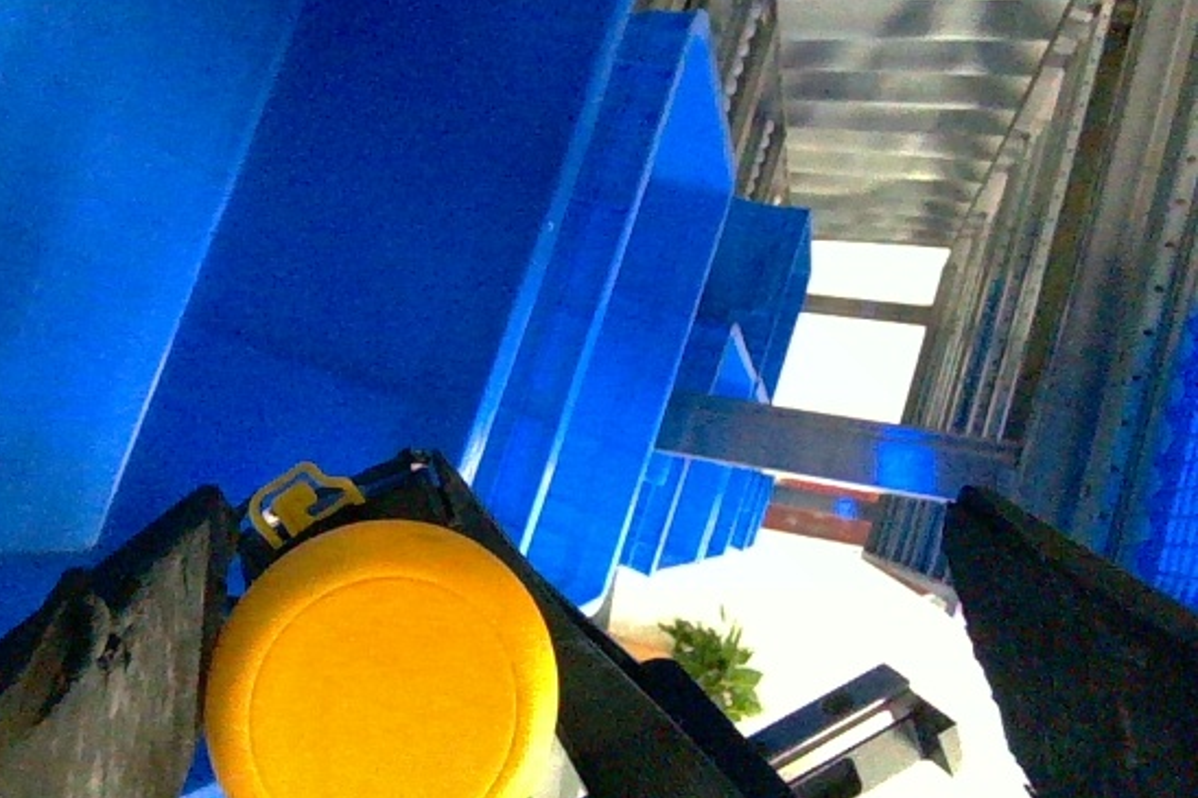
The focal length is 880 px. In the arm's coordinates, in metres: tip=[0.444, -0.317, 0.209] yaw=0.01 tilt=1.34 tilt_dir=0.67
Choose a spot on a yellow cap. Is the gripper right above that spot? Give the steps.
Yellow cap: at (379, 672)
Spot straight below the gripper: (425, 497)
Gap right in the image ≈ -0.006 m
Gap up in the image ≈ -0.019 m
Image right, in the arm's axes = (cos(yaw), sin(yaw)) = (cos(0.01), sin(0.01)) = (1.000, 0.010)
Image up, in the arm's axes = (-sin(yaw), cos(yaw)) = (-0.010, 1.000)
Move = gap right × image right + gap up × image up = -0.006 × (1.000, 0.010) + (-0.019) × (-0.010, 1.000) = (-0.006, -0.019) m
New position = tip + move = (0.444, -0.317) + (-0.006, -0.019) = (0.438, -0.336) m
Distance to move = √((-0.006)² + (-0.019)²) = 0.01992 m
Lined up (within 0.02 m)? 0.01992 < 0.02, so yes
